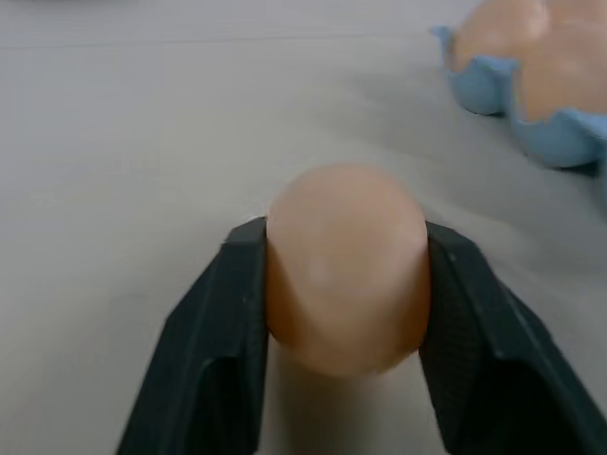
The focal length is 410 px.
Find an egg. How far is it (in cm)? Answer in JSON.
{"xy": [346, 268], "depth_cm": 7.6}
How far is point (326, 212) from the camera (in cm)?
8.2
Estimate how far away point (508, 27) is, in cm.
17.9
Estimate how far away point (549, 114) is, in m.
0.149
